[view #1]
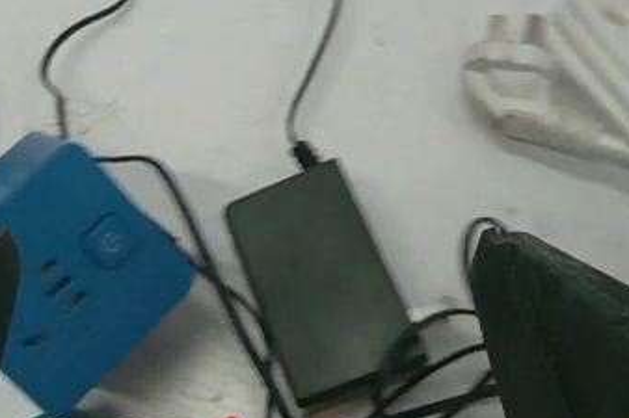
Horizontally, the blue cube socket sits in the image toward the left.
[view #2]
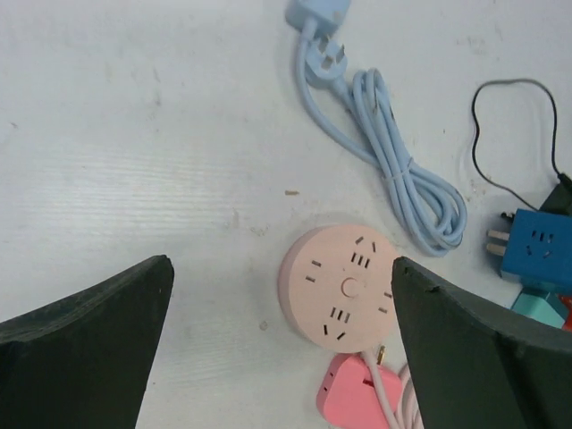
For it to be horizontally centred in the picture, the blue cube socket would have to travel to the left.
